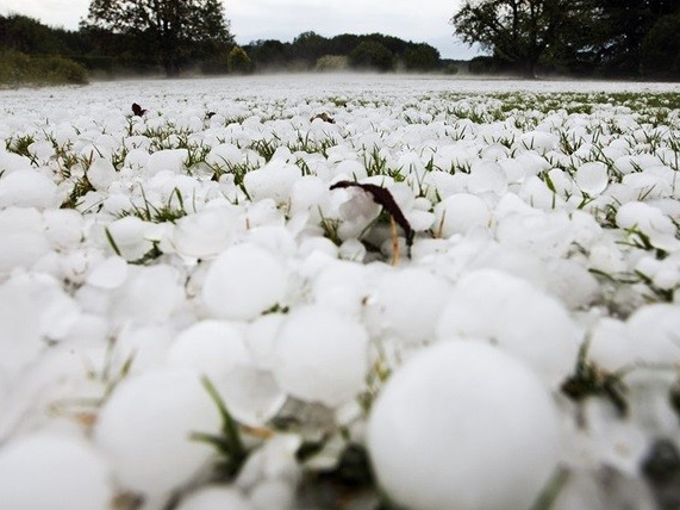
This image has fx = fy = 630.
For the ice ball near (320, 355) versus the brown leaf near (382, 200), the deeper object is the brown leaf.
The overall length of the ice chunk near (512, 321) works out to 3 cm.
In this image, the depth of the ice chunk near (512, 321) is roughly 13 cm.
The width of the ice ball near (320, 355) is 2 cm.
